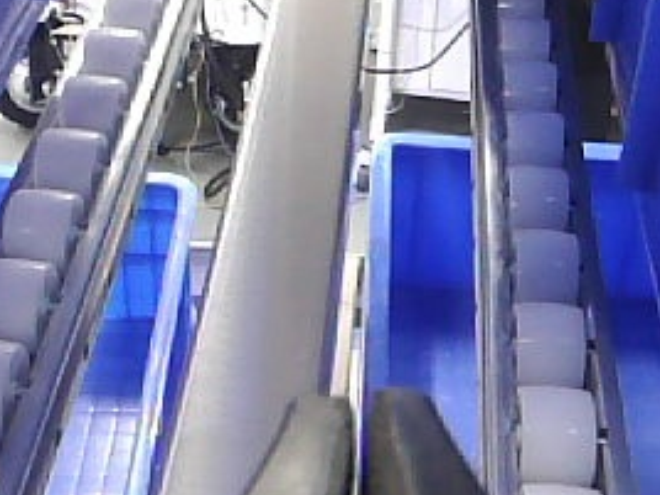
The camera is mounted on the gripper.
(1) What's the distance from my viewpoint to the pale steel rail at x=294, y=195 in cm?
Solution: It's 39.1 centimeters away.
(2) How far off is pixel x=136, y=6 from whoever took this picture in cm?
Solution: It's 53.0 centimeters away.
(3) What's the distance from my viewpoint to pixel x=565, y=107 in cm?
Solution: Roughly 48.3 centimeters from the viewpoint.
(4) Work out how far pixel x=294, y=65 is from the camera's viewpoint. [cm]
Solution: Its depth is about 44.8 centimeters.
